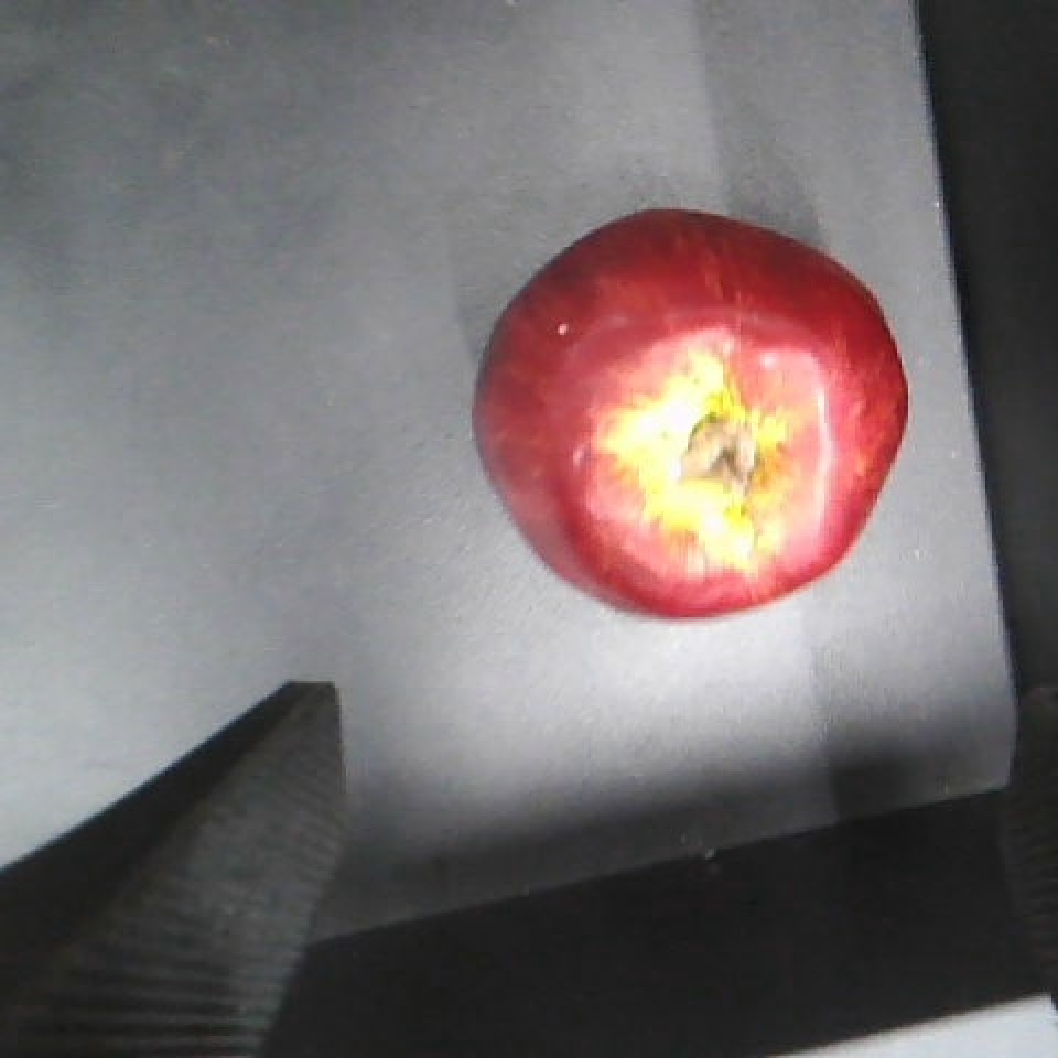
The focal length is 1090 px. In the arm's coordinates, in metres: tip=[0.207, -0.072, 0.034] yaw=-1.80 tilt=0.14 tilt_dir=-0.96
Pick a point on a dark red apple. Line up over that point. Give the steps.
Dark red apple: at (691, 413)
Where the gripper would land: (654, 590)
Error right in the image ≈ 0.006 m
Error up in the image ≈ 0.028 m
Image right, in the arm's axes = (cos(yaw), sin(yaw)) = (cos(-1.80), sin(-1.80)) = (-0.227, -0.974)
Image up, in the arm's axes = (-sin(yaw), cos(yaw)) = (0.974, -0.227)
Move = error right · image right + error up · image up = 0.006 · (-0.227, -0.974) + 0.028 · (0.974, -0.227) = (0.026, -0.012) m
New position = tip + move = (0.207, -0.072) + (0.026, -0.012) = (0.233, -0.084) m
Distance to move = √(0.026² + (-0.012)²) = 0.029 m
Lined up before moving (within 0.02 m)? 0.029 ≥ 0.02, so no
